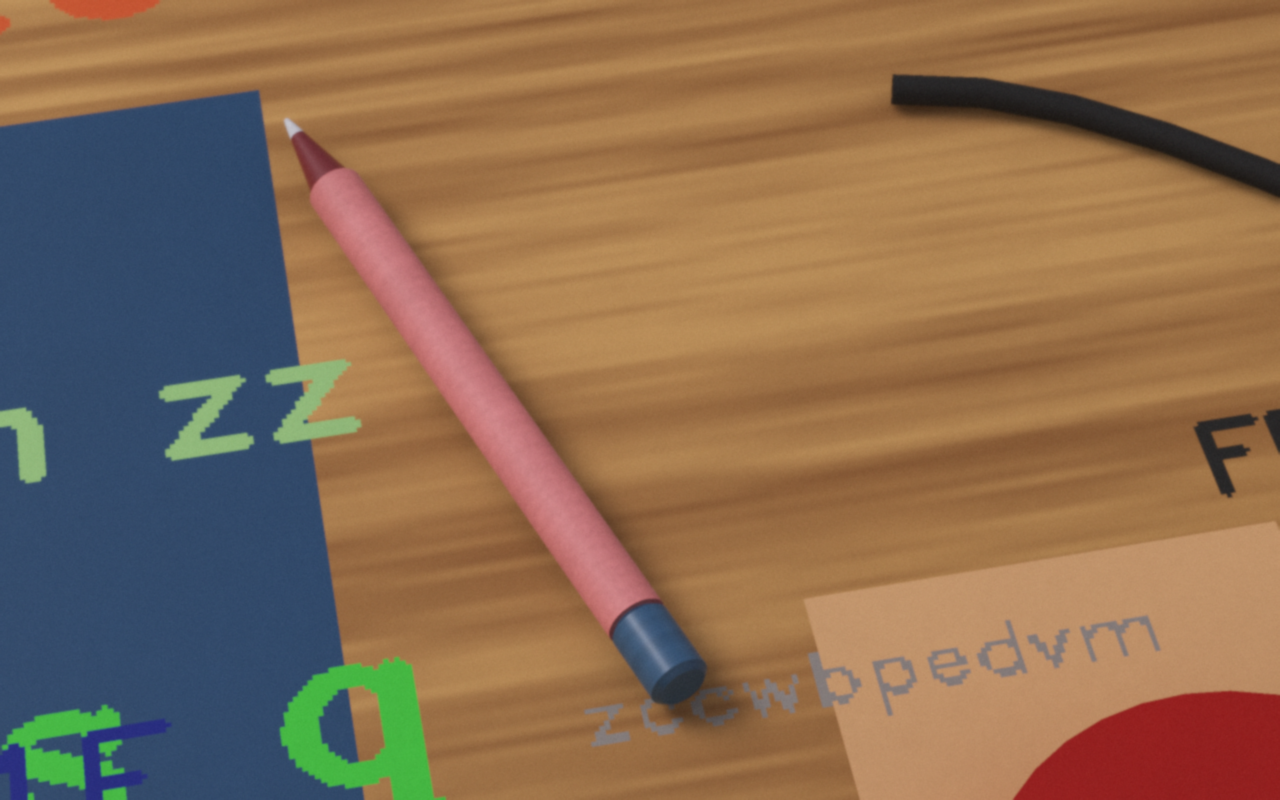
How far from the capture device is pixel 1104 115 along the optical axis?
446mm

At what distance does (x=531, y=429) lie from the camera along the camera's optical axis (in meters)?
0.402

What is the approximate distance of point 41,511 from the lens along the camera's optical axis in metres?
0.404

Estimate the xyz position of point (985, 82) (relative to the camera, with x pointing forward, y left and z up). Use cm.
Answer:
(45.1, -5.6, 5.1)

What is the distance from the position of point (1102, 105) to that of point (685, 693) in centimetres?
13.0

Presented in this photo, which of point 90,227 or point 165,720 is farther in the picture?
point 90,227

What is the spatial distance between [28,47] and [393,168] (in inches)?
2.73

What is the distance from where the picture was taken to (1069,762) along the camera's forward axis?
35.2 cm

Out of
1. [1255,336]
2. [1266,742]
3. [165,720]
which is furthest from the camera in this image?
[1255,336]

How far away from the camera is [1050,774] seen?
1.151 feet

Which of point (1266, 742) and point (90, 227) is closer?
point (1266, 742)

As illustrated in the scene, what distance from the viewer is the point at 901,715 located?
37.9cm

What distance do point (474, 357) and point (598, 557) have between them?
0.041 metres

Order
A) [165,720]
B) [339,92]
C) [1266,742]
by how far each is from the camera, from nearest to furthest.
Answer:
[1266,742] < [165,720] < [339,92]

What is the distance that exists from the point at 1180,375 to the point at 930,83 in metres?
0.068

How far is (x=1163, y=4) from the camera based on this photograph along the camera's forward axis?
47.0cm

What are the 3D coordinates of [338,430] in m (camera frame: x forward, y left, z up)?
(0.413, 0.045, -0.005)

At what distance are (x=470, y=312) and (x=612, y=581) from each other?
2.45 inches

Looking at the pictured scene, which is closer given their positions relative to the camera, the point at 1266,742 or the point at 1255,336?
the point at 1266,742

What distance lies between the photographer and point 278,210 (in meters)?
0.442

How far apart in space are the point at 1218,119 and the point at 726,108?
0.262 feet

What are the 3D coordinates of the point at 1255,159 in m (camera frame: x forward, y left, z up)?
(0.439, -0.097, 0.038)

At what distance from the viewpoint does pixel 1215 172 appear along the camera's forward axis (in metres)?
0.442
